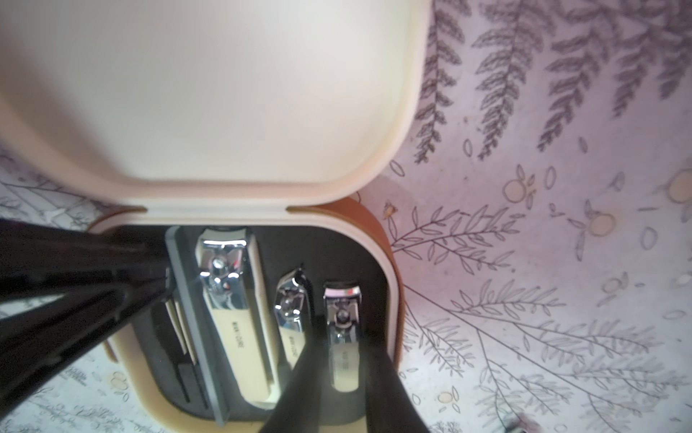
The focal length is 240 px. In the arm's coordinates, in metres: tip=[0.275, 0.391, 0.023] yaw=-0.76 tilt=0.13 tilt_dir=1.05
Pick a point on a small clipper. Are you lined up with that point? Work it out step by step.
Small clipper: at (342, 293)
Going straight down, the gripper lands at: (343, 348)
Offset right in the picture: about 0.000 m
Offset up in the picture: about 0.023 m
Picture right, in the arm's axes = (cos(yaw), sin(yaw)) = (cos(-0.76), sin(-0.76)) = (0.725, -0.689)
Picture up, in the arm's axes = (-sin(yaw), cos(yaw)) = (0.689, 0.725)
Move = offset right * picture right + offset up * picture up = 0.000 * (0.725, -0.689) + 0.023 * (0.689, 0.725) = (0.016, 0.017) m
Target = tip + move = (0.275, 0.391) + (0.016, 0.017) = (0.291, 0.408) m
Distance to move = sqrt(0.016^2 + 0.017^2) = 0.023 m
Lined up (within 0.02 m)? 0.023 >= 0.02, so no
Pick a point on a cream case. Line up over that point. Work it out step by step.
Cream case: at (207, 112)
Going straight down, the gripper lands at: (343, 348)
Offset right in the picture: about -0.035 m
Offset up in the picture: about 0.081 m
Picture right, in the arm's axes = (cos(yaw), sin(yaw)) = (cos(-0.76), sin(-0.76)) = (0.725, -0.689)
Picture up, in the arm's axes = (-sin(yaw), cos(yaw)) = (0.689, 0.725)
Move = offset right * picture right + offset up * picture up = -0.035 * (0.725, -0.689) + 0.081 * (0.689, 0.725) = (0.030, 0.083) m
Target = tip + move = (0.275, 0.391) + (0.030, 0.083) = (0.305, 0.474) m
Distance to move = sqrt(0.030^2 + 0.083^2) = 0.088 m
Already lined up (within 0.02 m)? 0.088 >= 0.02, so no
